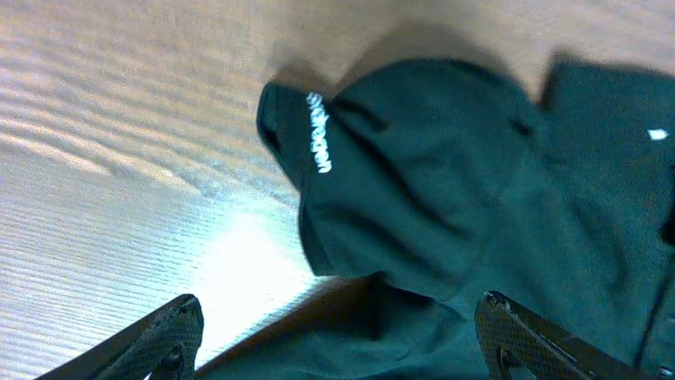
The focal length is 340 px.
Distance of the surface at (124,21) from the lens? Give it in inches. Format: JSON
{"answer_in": 8.4}

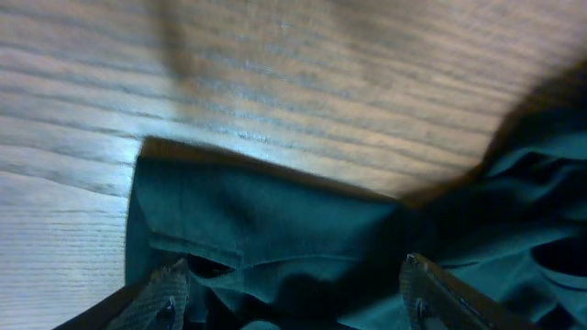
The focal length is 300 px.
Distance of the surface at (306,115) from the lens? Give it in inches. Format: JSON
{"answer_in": 6.0}

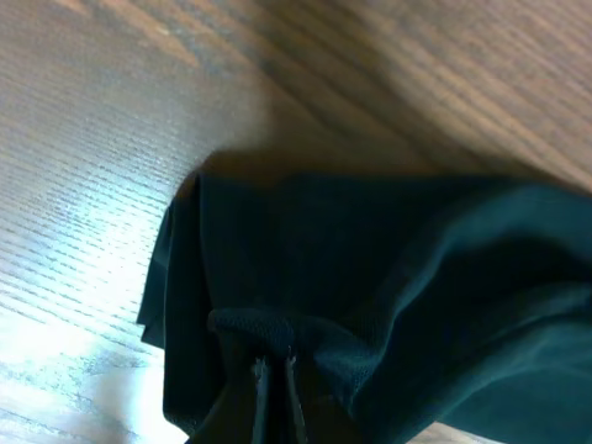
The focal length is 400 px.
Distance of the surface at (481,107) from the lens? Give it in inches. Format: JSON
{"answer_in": 10.0}

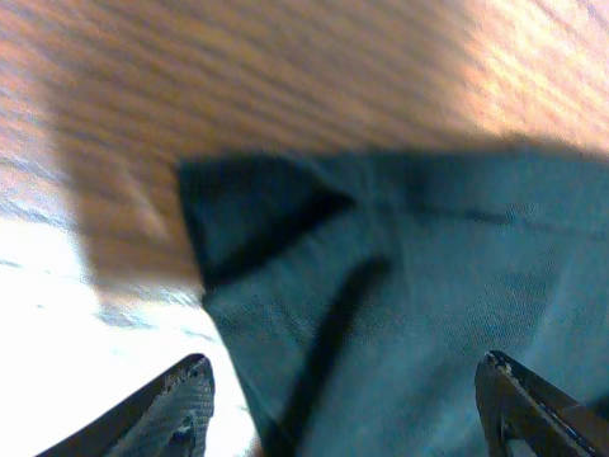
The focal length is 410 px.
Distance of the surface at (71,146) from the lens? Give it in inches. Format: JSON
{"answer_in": 4.0}

